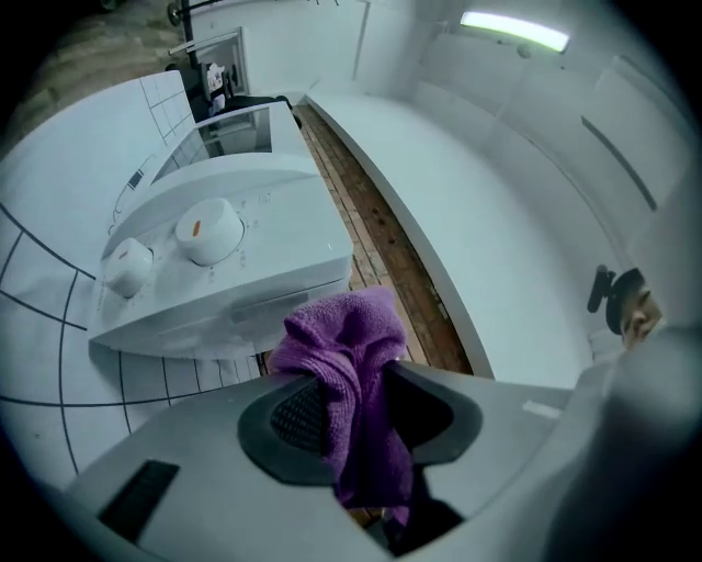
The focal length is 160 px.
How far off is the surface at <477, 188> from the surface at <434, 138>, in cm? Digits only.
71.7
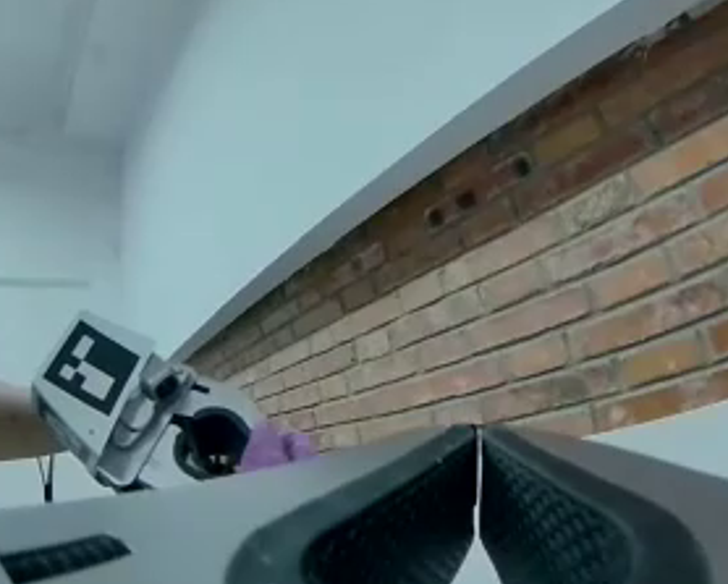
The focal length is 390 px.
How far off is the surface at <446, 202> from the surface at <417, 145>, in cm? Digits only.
16.3
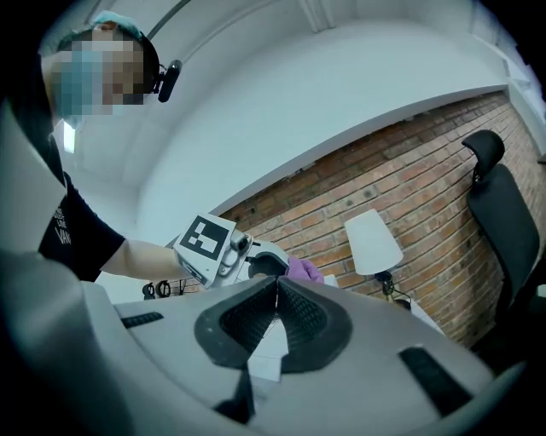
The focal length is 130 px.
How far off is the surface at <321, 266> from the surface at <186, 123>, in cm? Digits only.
188.5
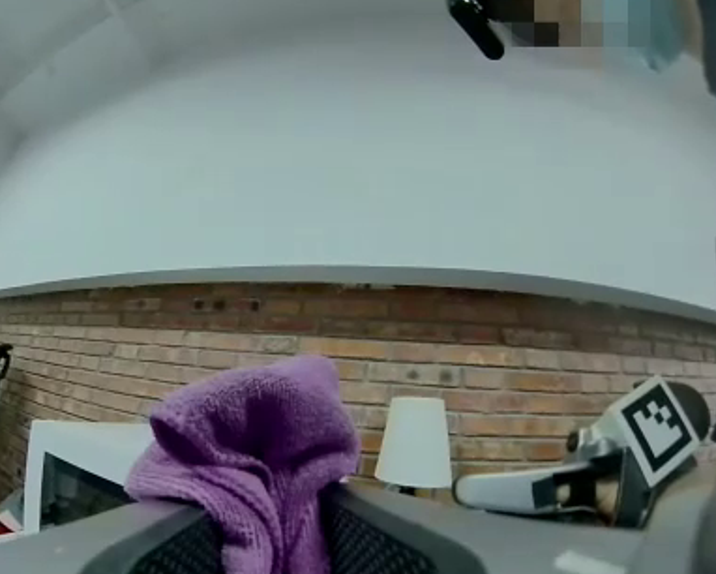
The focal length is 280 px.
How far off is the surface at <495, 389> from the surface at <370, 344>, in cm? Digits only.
35.3
